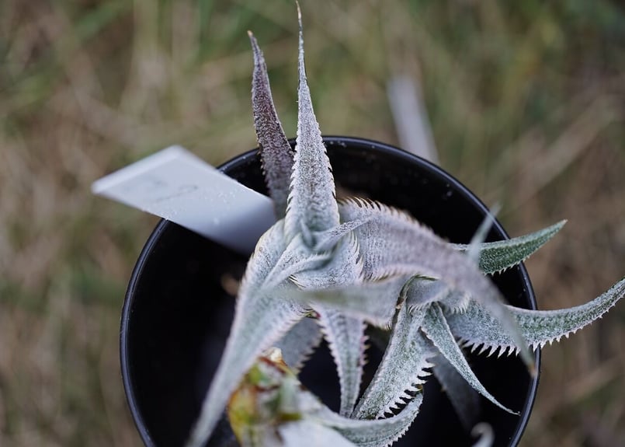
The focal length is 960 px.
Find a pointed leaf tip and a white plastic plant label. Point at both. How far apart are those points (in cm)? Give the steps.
Pointed leaf tip: pixel (269, 134), depth ≈ 23.8 cm
White plastic plant label: pixel (192, 197), depth ≈ 23.1 cm
Offset across the image ≈ 2.4 cm
Depth offset = 23.8 - 23.1 = 0.7 cm
Distance = sqrt(offset across the image^2 + depth offset^2) = sqrt(2.4^2 + 0.7^2) = 2.5 cm
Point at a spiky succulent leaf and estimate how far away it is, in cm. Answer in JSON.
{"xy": [309, 170], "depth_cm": 22.2}
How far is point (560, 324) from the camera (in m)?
0.226
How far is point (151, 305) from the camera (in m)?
0.271
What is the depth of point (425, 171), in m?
0.272
